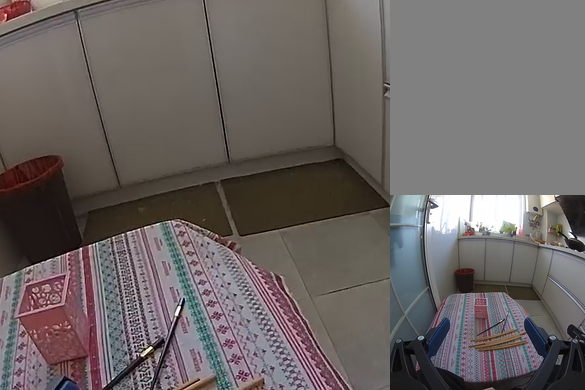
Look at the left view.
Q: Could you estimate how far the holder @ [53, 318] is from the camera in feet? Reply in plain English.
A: Depth: 1.6 ft.
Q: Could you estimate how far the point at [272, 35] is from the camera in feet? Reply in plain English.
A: Depth: 4.2 ft.
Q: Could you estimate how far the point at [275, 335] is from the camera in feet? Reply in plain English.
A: Depth: 1.7 ft.
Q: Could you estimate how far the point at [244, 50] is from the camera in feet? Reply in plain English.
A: Depth: 4.3 ft.
